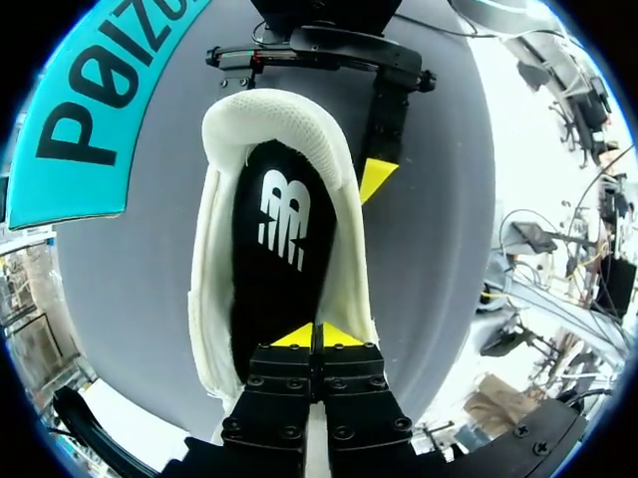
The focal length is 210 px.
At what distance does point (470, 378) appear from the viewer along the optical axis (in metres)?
1.148

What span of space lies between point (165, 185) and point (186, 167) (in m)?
0.029

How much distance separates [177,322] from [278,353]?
0.165 metres

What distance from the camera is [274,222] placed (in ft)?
0.405

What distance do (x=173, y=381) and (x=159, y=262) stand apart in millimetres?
176

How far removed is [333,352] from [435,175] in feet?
0.542

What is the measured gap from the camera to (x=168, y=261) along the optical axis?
0.165m

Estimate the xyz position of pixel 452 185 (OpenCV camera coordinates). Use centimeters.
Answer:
(12.4, -5.5, 16.3)

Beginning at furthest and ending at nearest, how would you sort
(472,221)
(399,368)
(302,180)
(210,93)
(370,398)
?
(399,368) > (472,221) > (210,93) > (302,180) > (370,398)

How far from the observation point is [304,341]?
9.3 centimetres

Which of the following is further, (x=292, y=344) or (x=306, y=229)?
(x=306, y=229)

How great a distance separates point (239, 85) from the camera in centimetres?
9.4

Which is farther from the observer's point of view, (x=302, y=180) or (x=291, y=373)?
(x=302, y=180)

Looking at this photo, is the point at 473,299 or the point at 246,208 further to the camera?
the point at 473,299

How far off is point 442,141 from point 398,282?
13.9 centimetres

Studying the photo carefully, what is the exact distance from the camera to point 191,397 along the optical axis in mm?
193

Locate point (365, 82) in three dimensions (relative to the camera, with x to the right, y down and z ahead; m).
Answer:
(0.041, -0.147, 0.146)

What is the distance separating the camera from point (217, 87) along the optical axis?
0.141 meters

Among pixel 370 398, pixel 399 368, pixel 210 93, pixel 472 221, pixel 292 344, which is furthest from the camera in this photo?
pixel 399 368

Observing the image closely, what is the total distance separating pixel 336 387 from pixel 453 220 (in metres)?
0.175

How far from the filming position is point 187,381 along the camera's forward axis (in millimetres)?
188

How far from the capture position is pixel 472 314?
7.34 inches

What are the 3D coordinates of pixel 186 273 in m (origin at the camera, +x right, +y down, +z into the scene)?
(-0.124, 0.027, 0.167)
